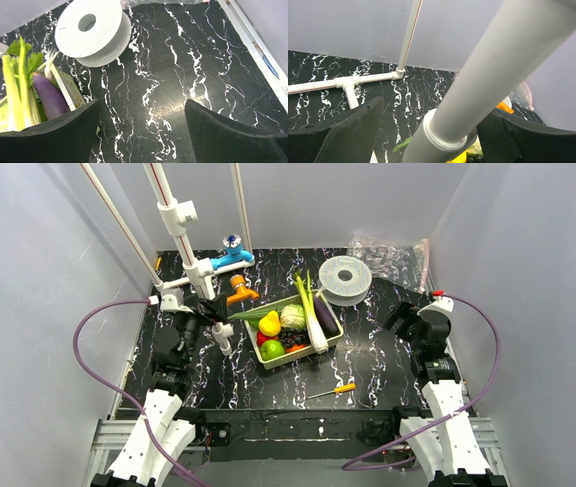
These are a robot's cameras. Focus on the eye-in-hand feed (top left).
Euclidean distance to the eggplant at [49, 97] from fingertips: 24.8 centimetres
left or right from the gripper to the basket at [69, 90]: left
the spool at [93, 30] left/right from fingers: 12.0 centimetres left
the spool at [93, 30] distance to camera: 36.3 centimetres
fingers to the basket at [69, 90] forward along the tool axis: 12.7 centimetres
